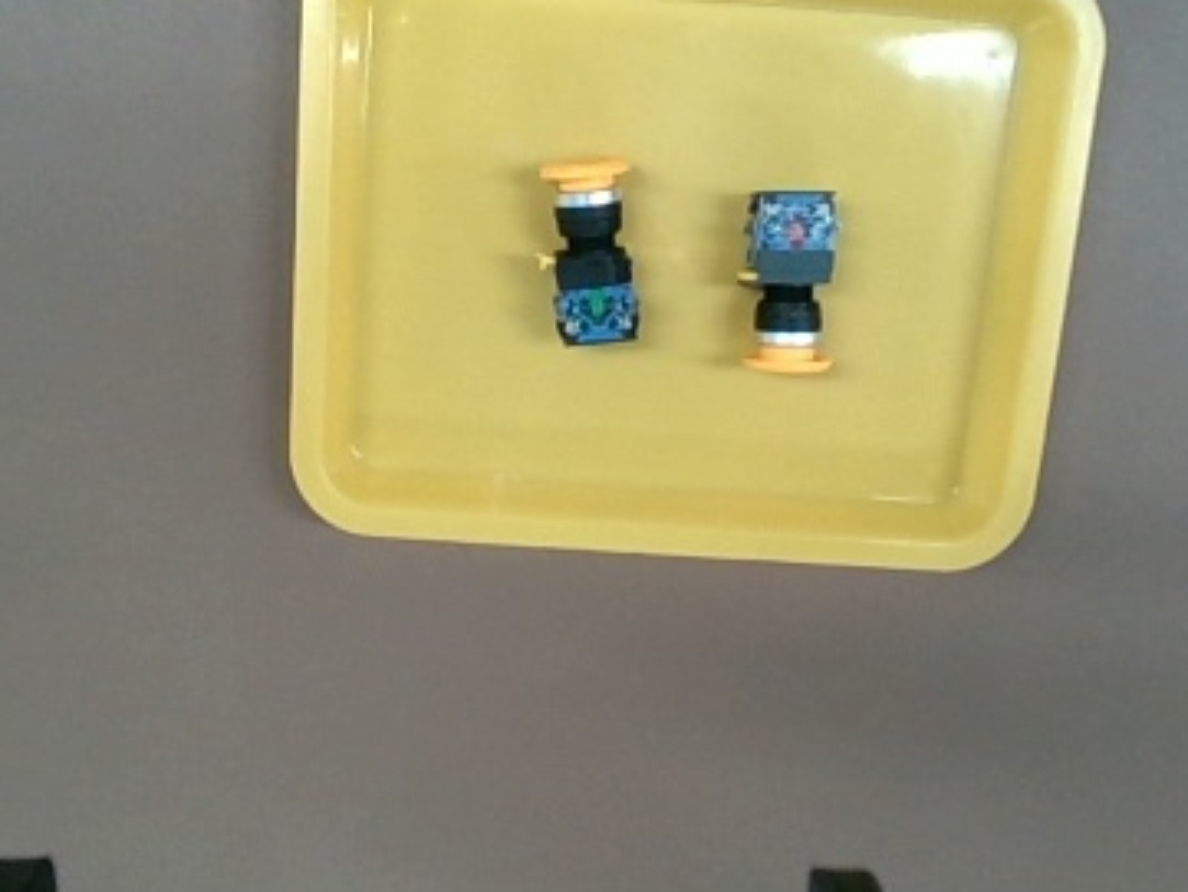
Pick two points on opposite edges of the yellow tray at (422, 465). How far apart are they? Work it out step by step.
Real size ≈ 33.7 cm
Edge pixels: (297, 217), (1071, 273)
Size in the image = √((1071 - 297)² + (273 - 217)²) = 776 px
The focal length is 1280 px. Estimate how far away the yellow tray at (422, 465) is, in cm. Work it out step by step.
Depth = focal length × real size / size in the image = 1280 × 33.7 / 776 = 55.6 cm
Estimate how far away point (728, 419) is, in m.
0.59
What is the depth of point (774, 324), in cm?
55.1
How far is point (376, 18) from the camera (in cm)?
54.6
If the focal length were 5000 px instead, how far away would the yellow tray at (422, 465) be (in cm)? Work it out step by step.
Depth = focal length × real size / size in the image = 5000 × 33.7 / 776 = 217.1 cm
